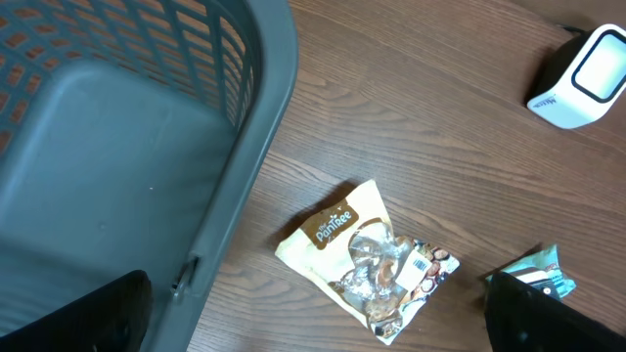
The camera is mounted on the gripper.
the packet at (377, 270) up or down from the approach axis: down
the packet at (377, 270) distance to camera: 41.7cm
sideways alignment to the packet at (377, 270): right by 8.2cm
